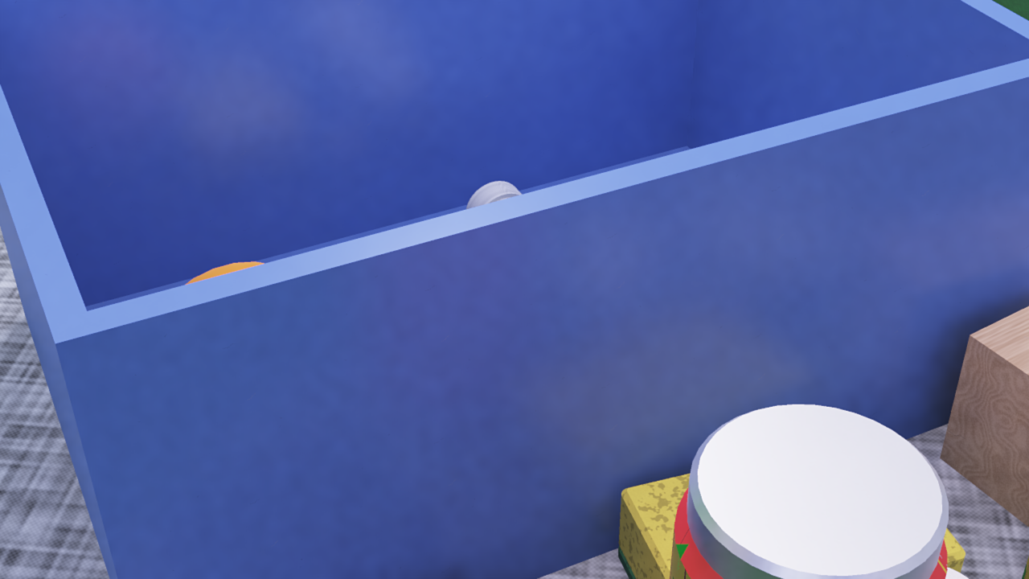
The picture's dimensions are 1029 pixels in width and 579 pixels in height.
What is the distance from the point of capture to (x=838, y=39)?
63.0 cm

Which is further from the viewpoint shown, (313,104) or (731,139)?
(313,104)

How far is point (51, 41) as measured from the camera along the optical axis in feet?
1.93

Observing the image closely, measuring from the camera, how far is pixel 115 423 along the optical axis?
0.40m

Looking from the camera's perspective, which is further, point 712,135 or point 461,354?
point 712,135

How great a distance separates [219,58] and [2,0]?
0.10 metres

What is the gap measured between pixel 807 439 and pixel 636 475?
6.31 inches

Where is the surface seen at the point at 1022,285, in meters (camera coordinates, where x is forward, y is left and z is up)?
(0.568, -0.211, 0.002)

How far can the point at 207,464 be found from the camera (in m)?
0.43

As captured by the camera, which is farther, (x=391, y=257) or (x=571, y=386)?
(x=571, y=386)

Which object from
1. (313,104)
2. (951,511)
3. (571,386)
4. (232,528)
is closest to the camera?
(232,528)

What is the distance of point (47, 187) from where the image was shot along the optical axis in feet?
2.05

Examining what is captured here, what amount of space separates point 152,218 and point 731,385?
29.9 centimetres

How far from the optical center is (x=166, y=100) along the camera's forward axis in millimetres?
628

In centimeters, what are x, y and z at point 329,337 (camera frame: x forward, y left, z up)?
(42.0, 5.7, -1.5)

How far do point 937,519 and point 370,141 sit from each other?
1.342ft

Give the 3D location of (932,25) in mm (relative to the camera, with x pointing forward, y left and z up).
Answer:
(570, -173, 110)

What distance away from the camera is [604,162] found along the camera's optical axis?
2.508ft

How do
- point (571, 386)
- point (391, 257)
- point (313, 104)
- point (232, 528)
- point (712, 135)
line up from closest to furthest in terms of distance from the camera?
point (391, 257) → point (232, 528) → point (571, 386) → point (313, 104) → point (712, 135)

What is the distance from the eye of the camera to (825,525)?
344 mm

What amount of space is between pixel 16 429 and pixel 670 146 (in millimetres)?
382

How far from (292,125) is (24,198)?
9.32 inches

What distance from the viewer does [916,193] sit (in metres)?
0.51
